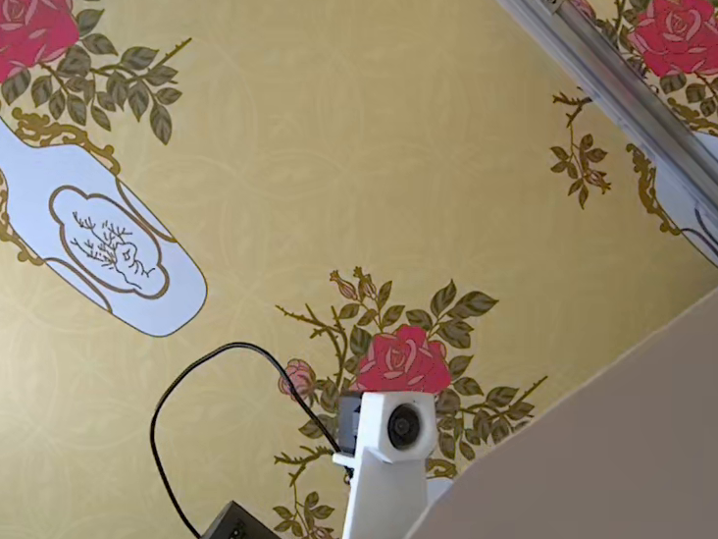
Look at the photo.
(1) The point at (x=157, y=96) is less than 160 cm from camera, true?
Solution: Yes
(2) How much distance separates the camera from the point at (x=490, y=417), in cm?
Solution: Roughly 83.3 cm from the viewpoint.
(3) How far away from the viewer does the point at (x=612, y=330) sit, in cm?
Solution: I'd estimate 87.1 cm.
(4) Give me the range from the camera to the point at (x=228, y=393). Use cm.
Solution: Roughly 77.5 cm from the viewpoint.
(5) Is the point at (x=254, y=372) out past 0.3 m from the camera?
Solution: Yes
